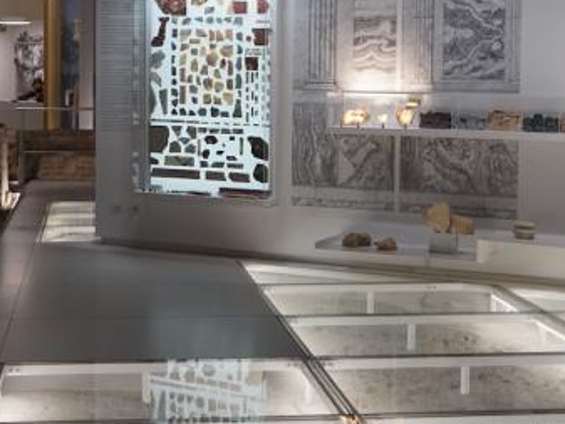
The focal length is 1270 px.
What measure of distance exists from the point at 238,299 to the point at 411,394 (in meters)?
3.12

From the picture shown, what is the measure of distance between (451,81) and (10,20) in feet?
61.8

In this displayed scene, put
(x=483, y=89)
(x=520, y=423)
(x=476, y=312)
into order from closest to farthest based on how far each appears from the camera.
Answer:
(x=520, y=423)
(x=476, y=312)
(x=483, y=89)

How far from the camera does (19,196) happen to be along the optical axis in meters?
18.0

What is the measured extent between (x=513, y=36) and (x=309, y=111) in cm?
196

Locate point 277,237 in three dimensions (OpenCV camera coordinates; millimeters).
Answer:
(-48, 238, 12014)

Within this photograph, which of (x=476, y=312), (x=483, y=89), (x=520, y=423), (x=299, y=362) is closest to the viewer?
(x=520, y=423)

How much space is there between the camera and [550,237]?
10792 mm

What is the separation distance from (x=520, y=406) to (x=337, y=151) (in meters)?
5.55

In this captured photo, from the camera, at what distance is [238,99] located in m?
12.1

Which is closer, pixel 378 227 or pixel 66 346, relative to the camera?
pixel 66 346

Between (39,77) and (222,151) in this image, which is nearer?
(222,151)

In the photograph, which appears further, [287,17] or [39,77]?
[39,77]

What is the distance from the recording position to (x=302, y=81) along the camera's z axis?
38.4ft

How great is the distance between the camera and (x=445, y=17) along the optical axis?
11.2 metres

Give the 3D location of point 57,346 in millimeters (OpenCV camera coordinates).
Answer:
(-1369, 817, 7682)

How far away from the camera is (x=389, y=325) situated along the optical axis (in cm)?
856

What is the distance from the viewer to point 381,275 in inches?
430

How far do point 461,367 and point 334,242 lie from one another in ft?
14.6

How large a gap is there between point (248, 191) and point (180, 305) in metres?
3.03

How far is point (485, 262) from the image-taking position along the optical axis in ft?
35.0

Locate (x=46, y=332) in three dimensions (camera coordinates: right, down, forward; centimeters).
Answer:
(-152, 78, 811)

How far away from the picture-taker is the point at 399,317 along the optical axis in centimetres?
877
